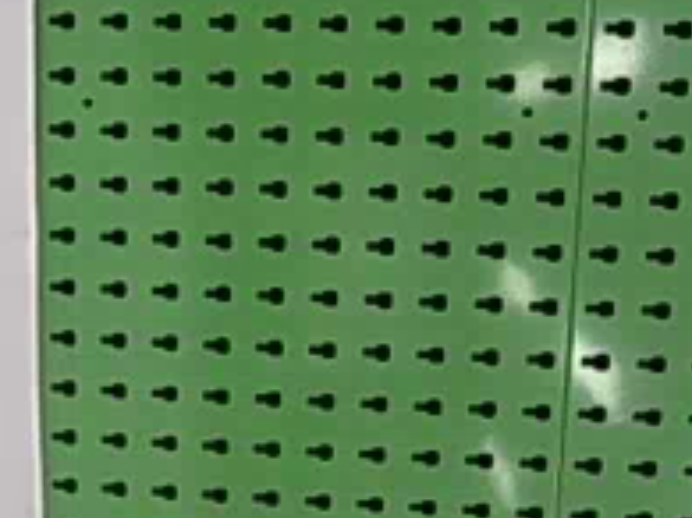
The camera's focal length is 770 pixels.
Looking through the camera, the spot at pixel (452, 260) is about 0.710 metres away.
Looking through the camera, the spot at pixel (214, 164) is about 0.693 metres away.
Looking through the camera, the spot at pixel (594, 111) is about 0.692 metres away.
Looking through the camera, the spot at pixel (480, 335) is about 0.722 metres away.
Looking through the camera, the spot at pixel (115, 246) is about 0.702 metres away.
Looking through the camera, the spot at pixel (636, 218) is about 0.708 metres away.
